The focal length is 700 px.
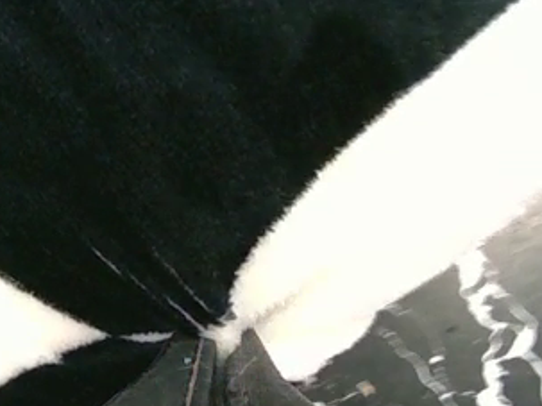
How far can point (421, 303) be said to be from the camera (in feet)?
1.115

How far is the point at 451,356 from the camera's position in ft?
1.125

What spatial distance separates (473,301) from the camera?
0.339m

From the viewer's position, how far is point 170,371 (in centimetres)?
10.7

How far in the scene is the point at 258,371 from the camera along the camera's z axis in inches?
4.26

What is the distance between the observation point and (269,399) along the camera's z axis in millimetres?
94
